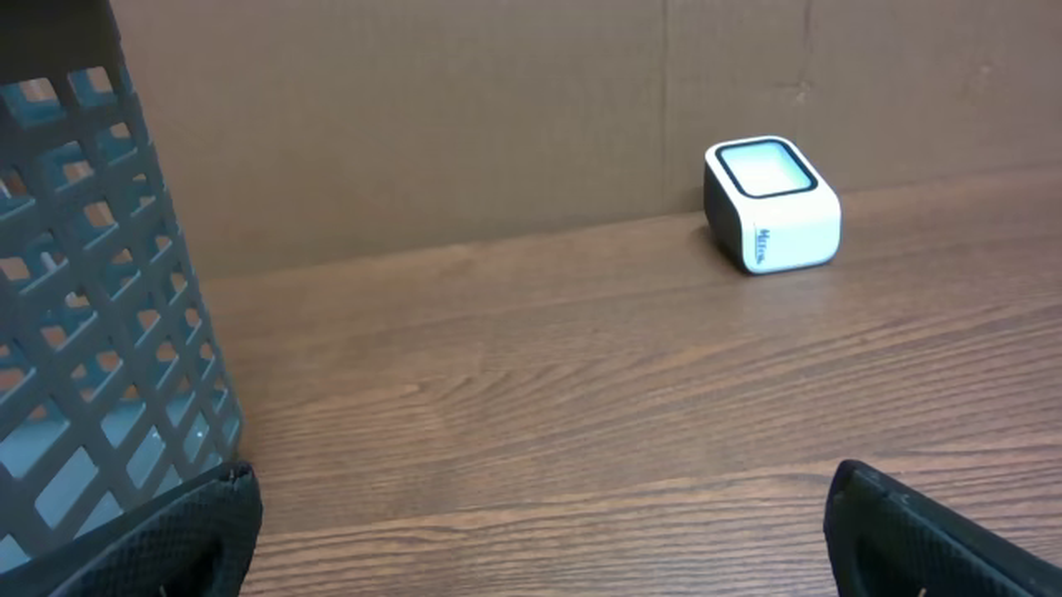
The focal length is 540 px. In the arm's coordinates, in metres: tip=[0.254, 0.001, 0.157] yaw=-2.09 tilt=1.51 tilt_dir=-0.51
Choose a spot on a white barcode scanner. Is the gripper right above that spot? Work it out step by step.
White barcode scanner: pixel (772, 204)
Where the gripper would land: below the image
Offset right in the image: about 0.196 m
Offset up in the image: about 0.381 m
Image right, in the arm's axes = (cos(yaw), sin(yaw)) = (cos(-2.09), sin(-2.09)) = (-0.496, -0.868)
Image up, in the arm's axes = (-sin(yaw), cos(yaw)) = (0.868, -0.496)
Move = offset right * image right + offset up * image up = 0.196 * (-0.496, -0.868) + 0.381 * (0.868, -0.496) = (0.233, -0.359) m
Target = tip + move = (0.254, 0.001) + (0.233, -0.359) = (0.487, -0.358) m
Length of the move = sqrt(0.233^2 + (-0.359)^2) = 0.428 m
Lined up (within 0.02 m)? 0.428 >= 0.02, so no
